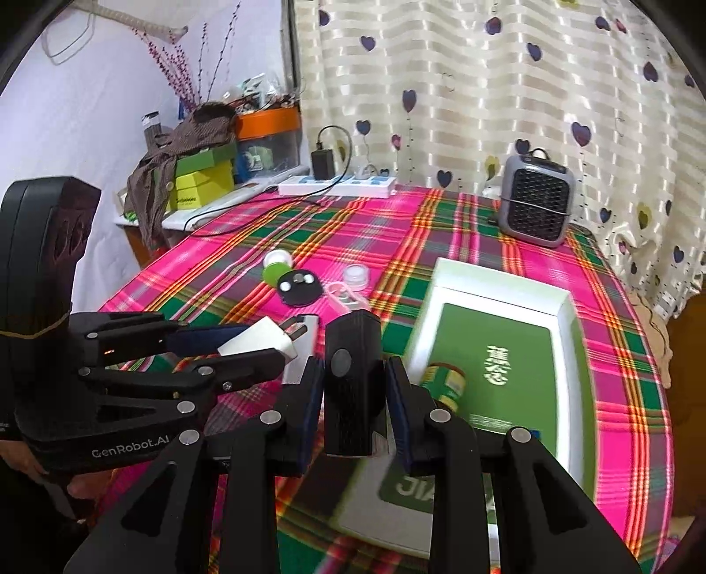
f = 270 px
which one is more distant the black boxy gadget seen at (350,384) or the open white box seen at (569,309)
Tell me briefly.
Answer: Probably the open white box.
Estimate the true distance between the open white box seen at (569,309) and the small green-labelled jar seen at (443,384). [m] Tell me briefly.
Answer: I'd say 0.164 m.
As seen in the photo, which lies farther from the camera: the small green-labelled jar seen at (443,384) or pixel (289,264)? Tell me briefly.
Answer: Looks like pixel (289,264).
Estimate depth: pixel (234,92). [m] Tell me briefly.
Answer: Depth: 0.625 m.
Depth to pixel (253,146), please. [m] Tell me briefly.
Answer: It's 0.696 m away.
